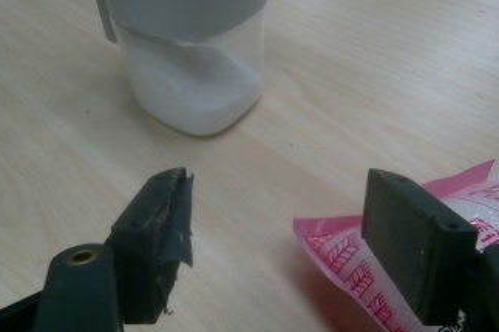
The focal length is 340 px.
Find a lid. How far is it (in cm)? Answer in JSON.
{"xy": [178, 11], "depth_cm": 14.6}
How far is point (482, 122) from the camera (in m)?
0.224
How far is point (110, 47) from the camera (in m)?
0.280
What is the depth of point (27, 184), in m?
0.192
